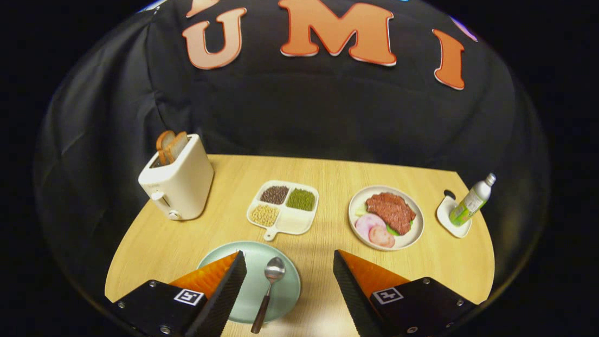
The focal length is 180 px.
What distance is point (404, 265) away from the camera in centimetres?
28.4

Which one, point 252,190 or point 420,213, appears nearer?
point 420,213

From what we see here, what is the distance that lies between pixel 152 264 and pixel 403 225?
63.7 cm

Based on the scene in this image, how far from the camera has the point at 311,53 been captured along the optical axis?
439mm

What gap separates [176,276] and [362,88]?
0.781m

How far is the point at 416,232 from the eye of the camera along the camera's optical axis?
332 mm

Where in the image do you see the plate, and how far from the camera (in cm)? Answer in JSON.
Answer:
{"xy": [287, 299], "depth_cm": 23.0}

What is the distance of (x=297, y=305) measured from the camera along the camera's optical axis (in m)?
0.229

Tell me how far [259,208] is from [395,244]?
0.348 m

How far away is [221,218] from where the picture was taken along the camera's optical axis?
1.366 ft

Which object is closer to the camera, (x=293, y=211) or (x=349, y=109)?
(x=293, y=211)

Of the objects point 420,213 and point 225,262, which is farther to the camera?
point 420,213

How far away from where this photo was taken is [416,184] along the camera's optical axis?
1.694 ft

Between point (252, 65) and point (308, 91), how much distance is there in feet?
0.744

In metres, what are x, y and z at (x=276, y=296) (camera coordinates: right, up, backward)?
(-0.038, -0.265, -0.239)

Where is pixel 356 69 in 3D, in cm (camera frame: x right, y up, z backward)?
(18.0, 35.5, -44.6)

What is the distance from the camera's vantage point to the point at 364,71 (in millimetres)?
444

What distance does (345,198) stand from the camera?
1.562ft
